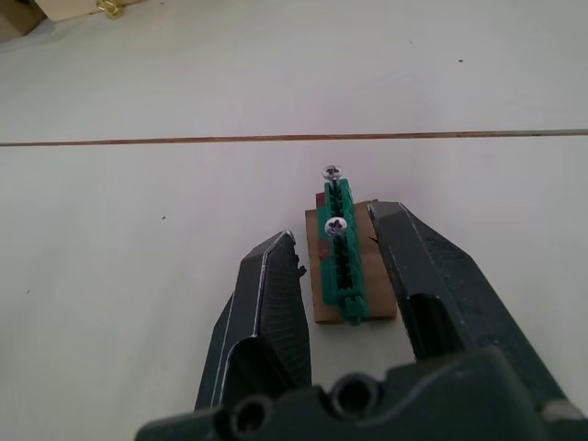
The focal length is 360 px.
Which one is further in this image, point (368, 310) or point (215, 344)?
point (368, 310)

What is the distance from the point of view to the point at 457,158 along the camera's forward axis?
0.133 meters

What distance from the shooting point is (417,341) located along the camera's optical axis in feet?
0.217

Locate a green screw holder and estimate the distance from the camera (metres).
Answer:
[341, 257], 0.100 metres

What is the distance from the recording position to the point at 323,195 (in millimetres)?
121

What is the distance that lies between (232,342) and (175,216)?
0.098m

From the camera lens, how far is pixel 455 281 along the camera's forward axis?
0.064 m

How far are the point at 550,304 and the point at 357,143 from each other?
0.087 m

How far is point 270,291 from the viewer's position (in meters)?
0.077

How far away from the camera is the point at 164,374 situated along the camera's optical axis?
11.5cm

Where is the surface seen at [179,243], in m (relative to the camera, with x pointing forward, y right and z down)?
(0.144, -0.046, 0.010)

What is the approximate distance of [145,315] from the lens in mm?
129

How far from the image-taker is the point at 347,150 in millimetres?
148

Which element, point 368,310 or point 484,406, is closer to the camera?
point 484,406

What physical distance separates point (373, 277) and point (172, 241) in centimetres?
8.3

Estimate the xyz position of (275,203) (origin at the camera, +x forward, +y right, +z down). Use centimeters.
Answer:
(14.2, -0.7, -0.6)

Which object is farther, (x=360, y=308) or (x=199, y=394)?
(x=360, y=308)
